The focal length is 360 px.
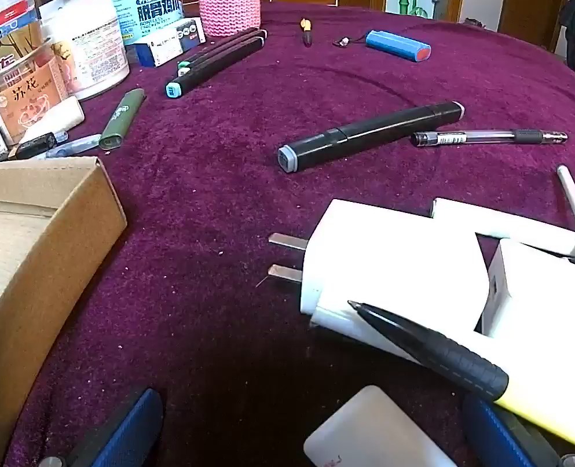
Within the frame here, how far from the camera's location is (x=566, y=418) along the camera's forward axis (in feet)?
0.23

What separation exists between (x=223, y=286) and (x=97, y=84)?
0.30 metres

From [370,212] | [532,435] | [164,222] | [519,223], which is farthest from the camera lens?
[164,222]

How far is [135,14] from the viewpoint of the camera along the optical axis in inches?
13.26

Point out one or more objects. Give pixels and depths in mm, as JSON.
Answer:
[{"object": "gel pen", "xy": [489, 138], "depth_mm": 209}, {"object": "bench", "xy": [211, 253], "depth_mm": 152}, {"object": "yellow-barrelled pen", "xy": [501, 386], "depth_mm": 75}, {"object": "blue cylinder", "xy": [398, 45], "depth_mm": 332}]

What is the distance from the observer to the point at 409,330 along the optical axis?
85 millimetres

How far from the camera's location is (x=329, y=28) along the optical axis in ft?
1.37

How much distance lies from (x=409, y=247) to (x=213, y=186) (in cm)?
11.5

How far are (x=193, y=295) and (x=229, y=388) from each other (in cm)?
4.2

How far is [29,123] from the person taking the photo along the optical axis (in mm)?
249

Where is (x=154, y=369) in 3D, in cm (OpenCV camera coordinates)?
(-4.9, 4.8, 11.6)

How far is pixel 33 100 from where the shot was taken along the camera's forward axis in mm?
242

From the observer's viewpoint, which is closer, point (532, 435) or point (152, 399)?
point (532, 435)

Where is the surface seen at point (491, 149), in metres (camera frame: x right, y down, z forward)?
(0.135, -0.061, 0.207)

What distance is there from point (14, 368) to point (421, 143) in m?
0.23

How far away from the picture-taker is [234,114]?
9.53 inches

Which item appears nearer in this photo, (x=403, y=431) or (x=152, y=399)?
(x=403, y=431)

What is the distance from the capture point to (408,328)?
0.280 ft
